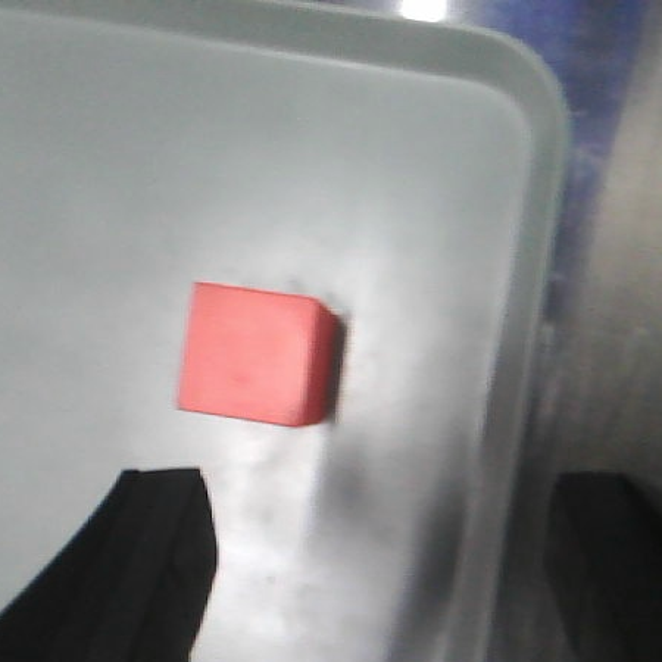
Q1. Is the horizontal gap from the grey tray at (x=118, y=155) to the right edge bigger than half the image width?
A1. yes

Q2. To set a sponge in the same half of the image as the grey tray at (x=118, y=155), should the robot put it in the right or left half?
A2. left

